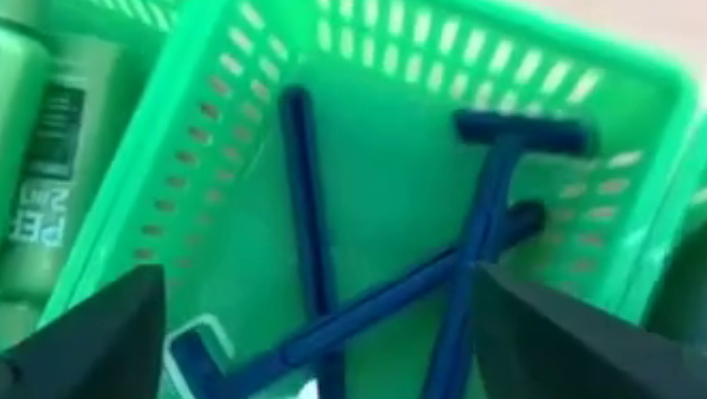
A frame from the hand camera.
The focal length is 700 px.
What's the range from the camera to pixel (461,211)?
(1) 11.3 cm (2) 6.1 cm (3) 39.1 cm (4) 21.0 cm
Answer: 4
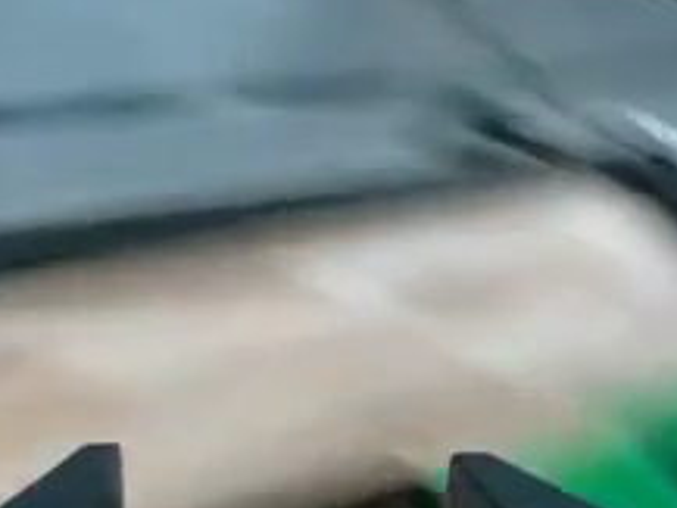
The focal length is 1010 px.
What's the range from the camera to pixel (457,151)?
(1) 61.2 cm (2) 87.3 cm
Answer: 1
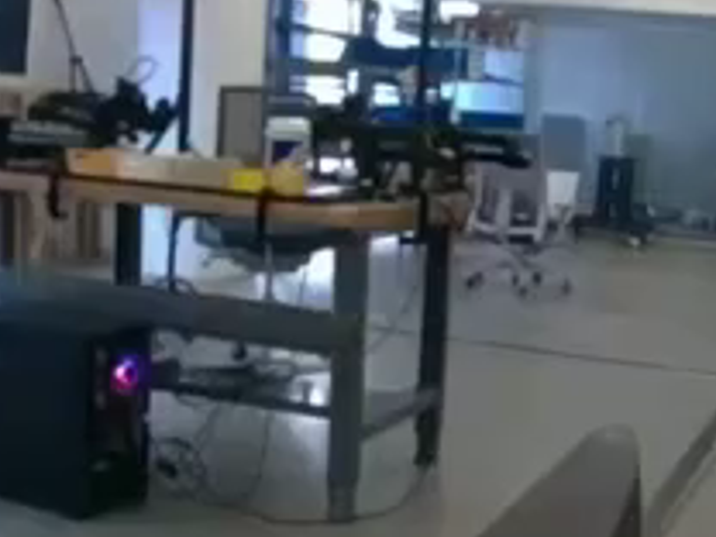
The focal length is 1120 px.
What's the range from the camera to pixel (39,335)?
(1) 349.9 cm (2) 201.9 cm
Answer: 2
